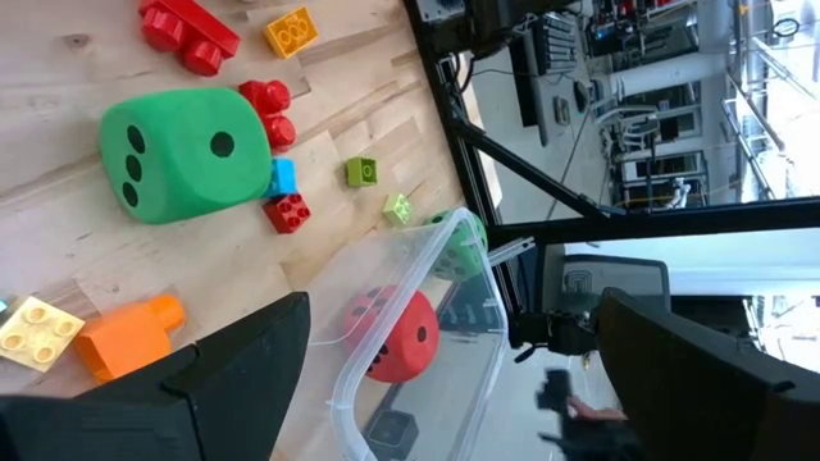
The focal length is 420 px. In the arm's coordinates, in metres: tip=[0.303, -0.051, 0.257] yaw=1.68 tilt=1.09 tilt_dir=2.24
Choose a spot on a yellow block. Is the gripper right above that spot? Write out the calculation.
Yellow block: pixel (41, 328)
Going straight down, the gripper lands at: (55, 299)
Error right in the image ≈ -0.011 m
Error up in the image ≈ -0.016 m
Image right, in the arm's axes = (cos(yaw), sin(yaw)) = (cos(1.68), sin(1.68)) = (-0.109, 0.994)
Image up, in the arm's axes = (-sin(yaw), cos(yaw)) = (-0.994, -0.109)
Move = error right × image right + error up × image up = -0.011 × (-0.109, 0.994) + (-0.016) × (-0.994, -0.109) = (0.017, -0.009) m
Target = tip + move = (0.303, -0.051) + (0.017, -0.009) = (0.320, -0.060) m
Distance to move = √(0.017² + (-0.009)²) = 0.019 m
Lined up (within 0.02 m)? 0.019 < 0.02, so yes
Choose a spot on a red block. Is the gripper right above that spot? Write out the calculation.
Red block: pixel (286, 209)
Going straight down, the gripper lands at: (55, 299)
Error right in the image ≈ 0.158 m
Error up in the image ≈ 0.080 m
Image right, in the arm's axes = (cos(yaw), sin(yaw)) = (cos(1.68), sin(1.68)) = (-0.109, 0.994)
Image up, in the arm's axes = (-sin(yaw), cos(yaw)) = (-0.994, -0.109)
Move = error right × image right + error up × image up = 0.158 × (-0.109, 0.994) + 0.080 × (-0.994, -0.109) = (-0.097, 0.148) m
Target = tip + move = (0.303, -0.051) + (-0.097, 0.148) = (0.206, 0.097) m
Distance to move = √((-0.097)² + 0.148²) = 0.177 m
Lined up (within 0.02 m)? 0.177 ≥ 0.02, so no
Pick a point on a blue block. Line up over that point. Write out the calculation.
Blue block: pixel (283, 168)
Going straight down, the gripper lands at: (55, 299)
Error right in the image ≈ 0.144 m
Error up in the image ≈ 0.114 m
Image right, in the arm's axes = (cos(yaw), sin(yaw)) = (cos(1.68), sin(1.68)) = (-0.109, 0.994)
Image up, in the arm's axes = (-sin(yaw), cos(yaw)) = (-0.994, -0.109)
Move = error right × image right + error up × image up = 0.144 × (-0.109, 0.994) + 0.114 × (-0.994, -0.109) = (-0.129, 0.131) m
Target = tip + move = (0.303, -0.051) + (-0.129, 0.131) = (0.174, 0.080) m
Distance to move = √((-0.129)² + 0.131²) = 0.184 m
Lined up before moving (within 0.02 m)? 0.184 ≥ 0.02, so no
